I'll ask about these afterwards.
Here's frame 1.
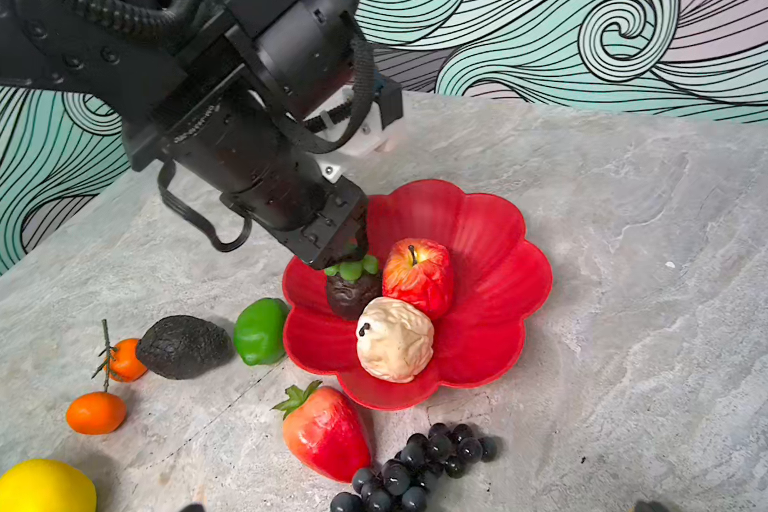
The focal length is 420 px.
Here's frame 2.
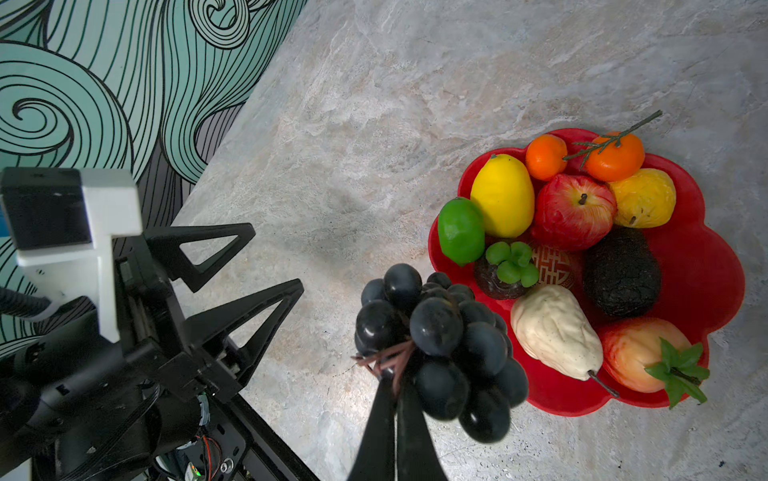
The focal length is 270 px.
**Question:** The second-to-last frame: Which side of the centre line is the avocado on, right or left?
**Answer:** left

